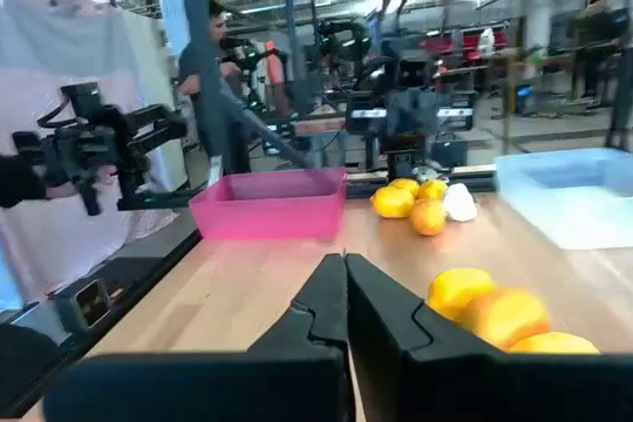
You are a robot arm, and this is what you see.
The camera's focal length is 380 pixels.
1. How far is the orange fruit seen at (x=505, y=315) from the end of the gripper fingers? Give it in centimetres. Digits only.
24.1
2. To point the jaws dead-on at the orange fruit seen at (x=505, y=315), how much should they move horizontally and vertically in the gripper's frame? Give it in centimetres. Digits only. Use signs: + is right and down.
[14.5, 12.3]
